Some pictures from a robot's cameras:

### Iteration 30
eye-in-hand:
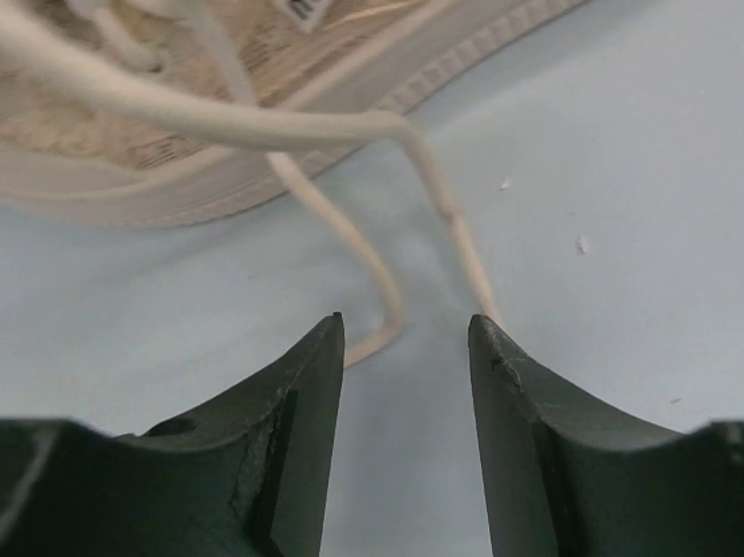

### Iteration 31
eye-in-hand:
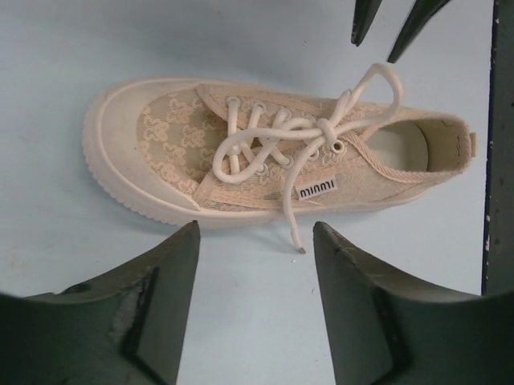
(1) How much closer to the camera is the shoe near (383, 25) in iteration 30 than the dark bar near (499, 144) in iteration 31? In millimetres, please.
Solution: 215 mm
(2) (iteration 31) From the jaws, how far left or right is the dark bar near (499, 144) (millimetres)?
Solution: right: 254 mm
